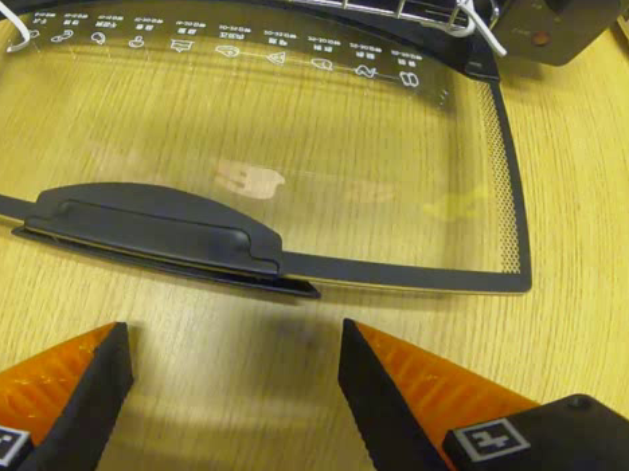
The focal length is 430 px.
Depth to the door handle near (163, 230), please.
1. 7 cm 2. 14 cm
Answer:
2
Please determine how far apart the door handle near (163, 230) and pixel (54, 313) are.
1. 6 cm 2. 12 cm
Answer:
1
how far away is pixel (286, 141) from pixel (85, 400)
1. 21 cm 2. 34 cm 3. 56 cm 4. 13 cm
Answer:
4
Measure the straight-line distance from pixel (311, 419) to pixel (546, 188).
1. 9 cm 2. 15 cm
Answer:
2
Say the depth of pixel (54, 313).
1. 139 cm 2. 65 cm 3. 14 cm 4. 30 cm
Answer:
3
What's the z-distance of pixel (31, 51) from the camera?
1. 16 cm 2. 32 cm
Answer:
1
